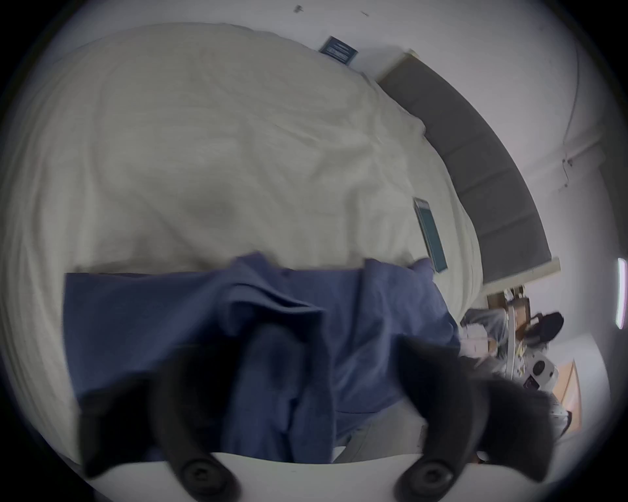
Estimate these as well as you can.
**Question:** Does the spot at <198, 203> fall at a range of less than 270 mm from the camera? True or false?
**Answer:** true

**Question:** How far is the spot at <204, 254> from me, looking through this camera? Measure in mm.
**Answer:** 121

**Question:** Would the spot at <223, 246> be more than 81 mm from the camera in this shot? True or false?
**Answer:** true

